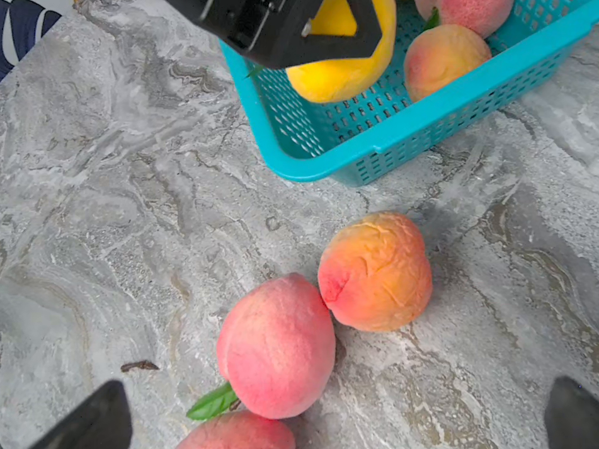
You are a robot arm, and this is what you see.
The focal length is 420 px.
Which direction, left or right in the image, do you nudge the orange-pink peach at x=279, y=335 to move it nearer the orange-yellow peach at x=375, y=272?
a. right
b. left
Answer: a.
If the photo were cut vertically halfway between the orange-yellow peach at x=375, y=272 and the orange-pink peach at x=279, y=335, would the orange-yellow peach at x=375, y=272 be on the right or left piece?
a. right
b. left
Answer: a.
